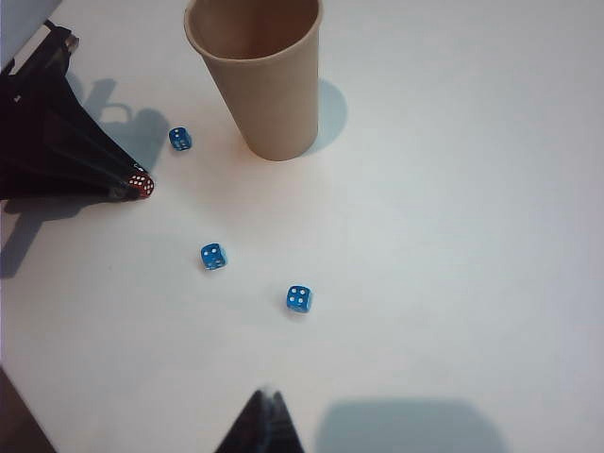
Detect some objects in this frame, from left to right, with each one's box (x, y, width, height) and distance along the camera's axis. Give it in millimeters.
- blue die: [169, 126, 23, 25], 300 mm
- brown paper cup: [184, 0, 138, 160], 278 mm
- blue die: [201, 243, 25, 27], 251 mm
- blue die: [287, 286, 24, 27], 233 mm

